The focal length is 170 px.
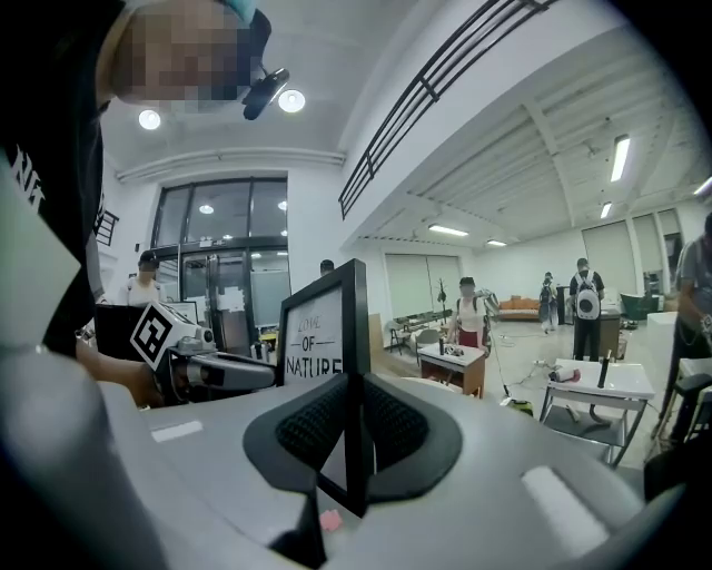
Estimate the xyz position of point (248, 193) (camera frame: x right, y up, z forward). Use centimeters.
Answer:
(-269.1, 243.1, 345.1)

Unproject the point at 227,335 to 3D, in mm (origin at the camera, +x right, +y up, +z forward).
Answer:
(-2829, -999, 3111)

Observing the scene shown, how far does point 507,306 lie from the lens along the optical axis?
4259 mm

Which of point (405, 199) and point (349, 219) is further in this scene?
point (349, 219)

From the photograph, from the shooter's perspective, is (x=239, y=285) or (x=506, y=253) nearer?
(x=239, y=285)

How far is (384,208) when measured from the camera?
7.475ft

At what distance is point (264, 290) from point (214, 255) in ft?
4.690

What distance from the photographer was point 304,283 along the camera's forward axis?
11.624 ft

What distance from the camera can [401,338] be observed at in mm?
4143

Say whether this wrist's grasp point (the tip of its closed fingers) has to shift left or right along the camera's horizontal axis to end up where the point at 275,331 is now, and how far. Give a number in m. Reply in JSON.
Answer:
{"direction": "left", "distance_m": 1.636}

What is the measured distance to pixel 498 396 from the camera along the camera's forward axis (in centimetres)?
148.7

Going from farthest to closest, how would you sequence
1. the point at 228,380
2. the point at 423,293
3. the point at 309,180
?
1. the point at 423,293
2. the point at 309,180
3. the point at 228,380

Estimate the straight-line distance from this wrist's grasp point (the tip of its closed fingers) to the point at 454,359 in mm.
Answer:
1716

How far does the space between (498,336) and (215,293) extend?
6.812 meters

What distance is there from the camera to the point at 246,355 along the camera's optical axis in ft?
10.585

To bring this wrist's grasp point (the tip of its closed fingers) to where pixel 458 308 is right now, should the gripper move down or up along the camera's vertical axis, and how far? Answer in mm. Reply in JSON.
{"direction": "down", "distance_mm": 177}

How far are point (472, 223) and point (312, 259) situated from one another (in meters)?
3.805

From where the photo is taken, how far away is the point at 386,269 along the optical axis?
4414 mm

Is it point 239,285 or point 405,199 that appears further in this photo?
point 239,285

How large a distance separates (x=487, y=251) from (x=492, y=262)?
39.9 cm

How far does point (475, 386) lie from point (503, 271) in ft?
15.889

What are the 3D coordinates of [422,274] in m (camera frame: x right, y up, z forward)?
(2.045, 0.488, 5.006)

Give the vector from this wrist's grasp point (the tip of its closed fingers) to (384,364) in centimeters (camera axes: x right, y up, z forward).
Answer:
(51.4, -128.9, 276.4)

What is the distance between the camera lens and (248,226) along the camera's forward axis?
11.188 ft

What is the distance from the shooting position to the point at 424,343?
110.01 inches

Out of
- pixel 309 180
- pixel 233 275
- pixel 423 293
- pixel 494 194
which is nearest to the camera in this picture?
pixel 494 194

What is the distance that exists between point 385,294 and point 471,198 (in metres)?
2.871
